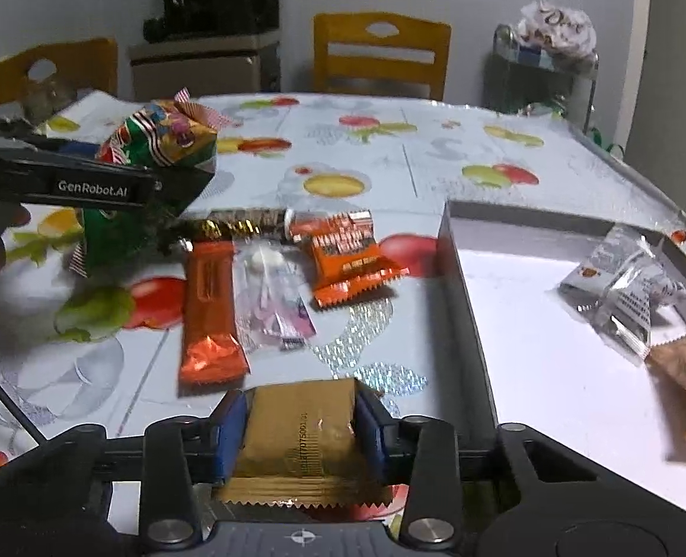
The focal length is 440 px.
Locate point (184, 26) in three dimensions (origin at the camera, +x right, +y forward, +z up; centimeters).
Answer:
(-51.0, 123.9, 85.1)

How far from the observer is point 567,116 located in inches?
51.46

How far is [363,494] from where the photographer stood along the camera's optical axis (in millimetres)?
110

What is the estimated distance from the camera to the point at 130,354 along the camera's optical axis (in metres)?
0.213

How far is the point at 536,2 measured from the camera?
1137 mm

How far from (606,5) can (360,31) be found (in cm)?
95.0

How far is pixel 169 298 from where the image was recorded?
25.3 centimetres

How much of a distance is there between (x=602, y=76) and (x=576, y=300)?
1587mm

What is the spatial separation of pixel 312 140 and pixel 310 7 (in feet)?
3.612

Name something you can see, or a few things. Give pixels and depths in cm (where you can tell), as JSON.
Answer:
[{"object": "grey box", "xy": [464, 303], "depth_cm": 20.8}, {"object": "flat gold packet", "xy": [299, 439], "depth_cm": 11.5}, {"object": "small orange packet", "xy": [348, 256], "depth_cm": 26.1}, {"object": "wire rack", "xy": [545, 65]}, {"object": "silver packet", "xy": [618, 285], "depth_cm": 23.3}, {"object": "bag", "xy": [151, 137], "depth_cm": 23.5}]

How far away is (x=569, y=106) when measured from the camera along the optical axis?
4.279 feet

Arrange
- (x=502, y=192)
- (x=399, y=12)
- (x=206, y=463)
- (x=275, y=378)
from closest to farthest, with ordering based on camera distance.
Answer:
(x=206, y=463), (x=275, y=378), (x=502, y=192), (x=399, y=12)

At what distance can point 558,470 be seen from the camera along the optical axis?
73 mm

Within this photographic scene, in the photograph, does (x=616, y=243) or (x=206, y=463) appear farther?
(x=616, y=243)

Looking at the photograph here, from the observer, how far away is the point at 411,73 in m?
1.274

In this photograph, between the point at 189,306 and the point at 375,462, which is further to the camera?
the point at 189,306

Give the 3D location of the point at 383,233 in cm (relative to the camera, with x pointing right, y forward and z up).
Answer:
(3.1, 32.8, 3.4)

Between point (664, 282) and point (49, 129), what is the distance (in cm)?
75.1
